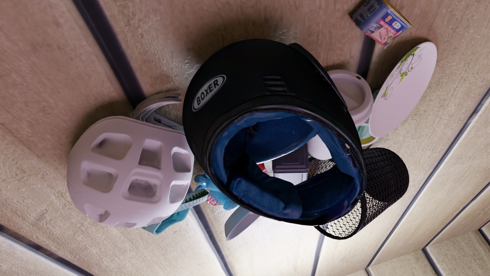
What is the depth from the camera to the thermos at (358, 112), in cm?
76.7
